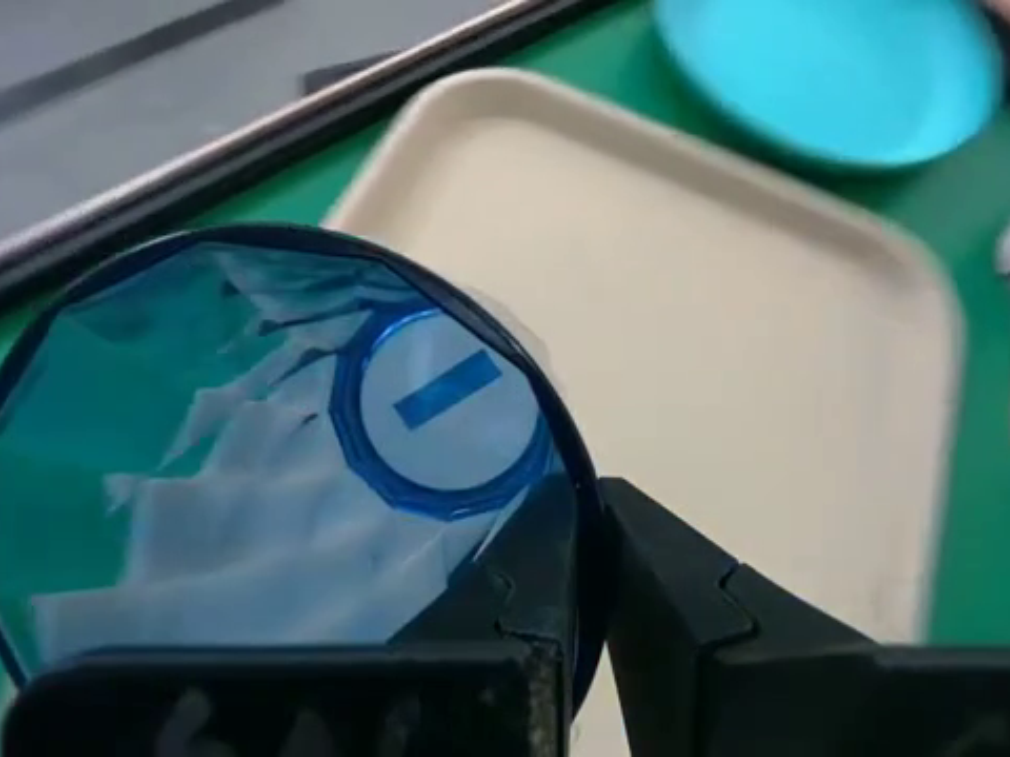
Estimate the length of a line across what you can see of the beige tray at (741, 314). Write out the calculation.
Real size ~ 36.8 cm
Edges: (391, 131), (943, 470)
Apparent size = sqrt((943 - 391)**2 + (470 - 131)**2) = 648 px
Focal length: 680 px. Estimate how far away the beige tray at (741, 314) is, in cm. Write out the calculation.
Depth = focal length * real size / apparent size = 680 * 36.8 / 648 = 38.6 cm
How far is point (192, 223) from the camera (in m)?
0.383
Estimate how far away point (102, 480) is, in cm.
12.2
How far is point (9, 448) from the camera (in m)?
0.115
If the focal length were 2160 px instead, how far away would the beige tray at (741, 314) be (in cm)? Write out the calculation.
Depth = focal length * real size / apparent size = 2160 * 36.8 / 648 = 122.7 cm
